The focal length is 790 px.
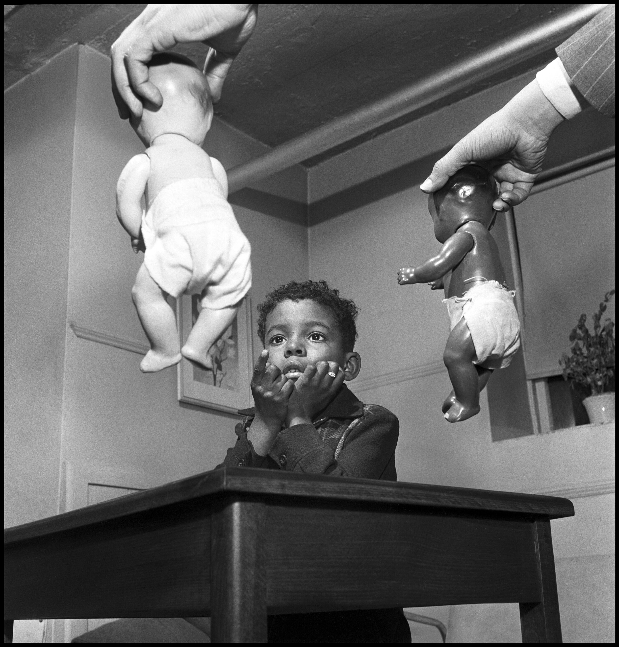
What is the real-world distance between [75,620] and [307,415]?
122cm

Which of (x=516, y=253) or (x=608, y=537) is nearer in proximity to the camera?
(x=608, y=537)

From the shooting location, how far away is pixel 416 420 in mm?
2457

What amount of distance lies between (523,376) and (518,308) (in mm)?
204

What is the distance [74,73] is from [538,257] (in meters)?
1.48

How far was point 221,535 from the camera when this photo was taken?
0.59m

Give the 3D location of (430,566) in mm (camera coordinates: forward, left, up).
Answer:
(700, -107, -216)

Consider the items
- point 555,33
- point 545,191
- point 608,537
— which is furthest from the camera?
point 545,191

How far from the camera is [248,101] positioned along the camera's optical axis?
2588 millimetres

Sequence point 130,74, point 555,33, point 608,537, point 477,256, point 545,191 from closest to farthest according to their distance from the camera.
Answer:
point 130,74 < point 477,256 < point 555,33 < point 608,537 < point 545,191

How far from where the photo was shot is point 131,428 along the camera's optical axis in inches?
84.3

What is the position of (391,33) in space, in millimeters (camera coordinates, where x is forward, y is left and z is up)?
(2301, -239, 849)

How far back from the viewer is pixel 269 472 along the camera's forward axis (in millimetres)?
604

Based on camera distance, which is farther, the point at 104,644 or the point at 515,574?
the point at 104,644

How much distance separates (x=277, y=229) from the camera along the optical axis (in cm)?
280

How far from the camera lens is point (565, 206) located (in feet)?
7.82

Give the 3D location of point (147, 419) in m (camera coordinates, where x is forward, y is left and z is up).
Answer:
(2.19, 0.45, -0.27)

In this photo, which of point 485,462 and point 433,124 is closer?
point 485,462

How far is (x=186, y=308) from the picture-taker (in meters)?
2.36

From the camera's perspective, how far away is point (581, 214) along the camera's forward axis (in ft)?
7.68

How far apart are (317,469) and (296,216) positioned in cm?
198

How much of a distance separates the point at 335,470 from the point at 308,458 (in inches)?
1.8

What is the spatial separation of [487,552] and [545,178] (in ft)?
6.22
